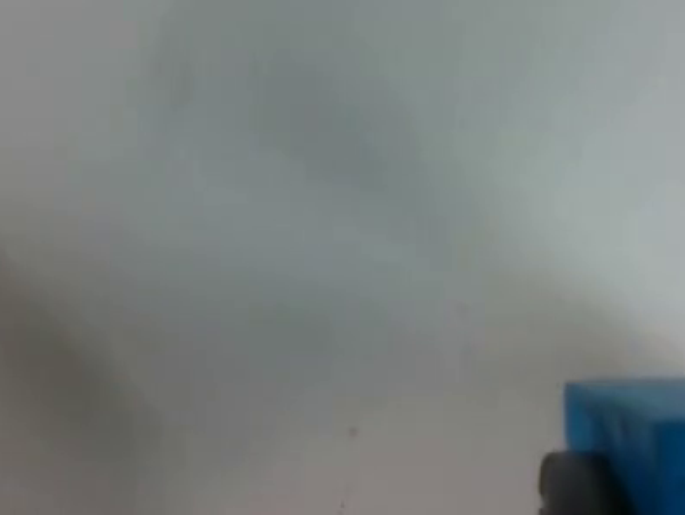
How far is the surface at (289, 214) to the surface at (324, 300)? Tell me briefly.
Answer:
~1.7 centimeters
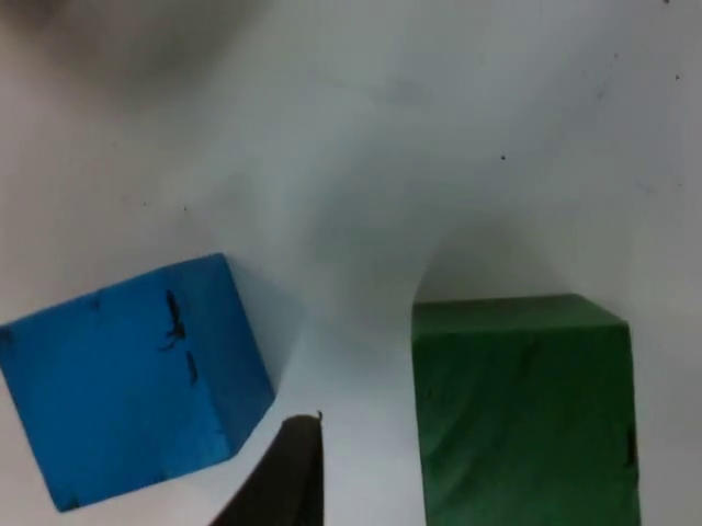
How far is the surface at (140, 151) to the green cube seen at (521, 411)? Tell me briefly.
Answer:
~13.9 centimeters
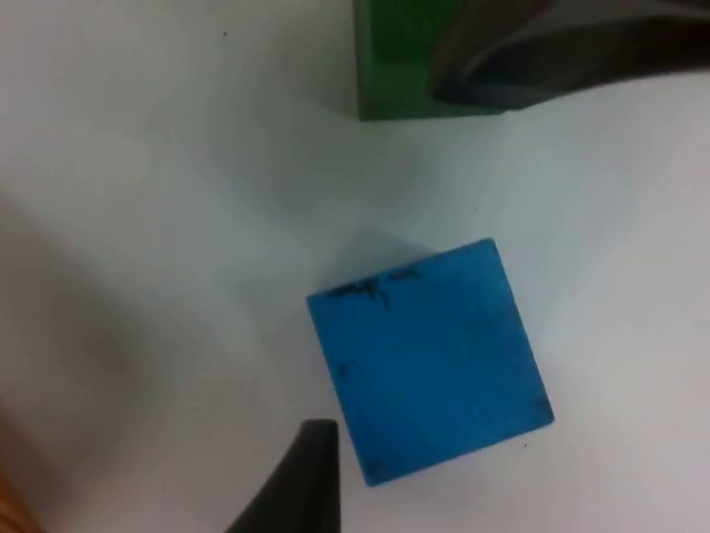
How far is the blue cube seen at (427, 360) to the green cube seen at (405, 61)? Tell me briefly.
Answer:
~7.5 centimeters
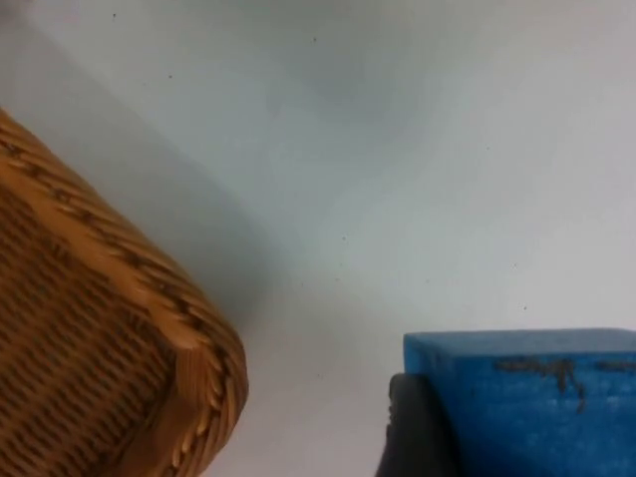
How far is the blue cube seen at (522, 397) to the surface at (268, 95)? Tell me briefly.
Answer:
~23.1 centimeters
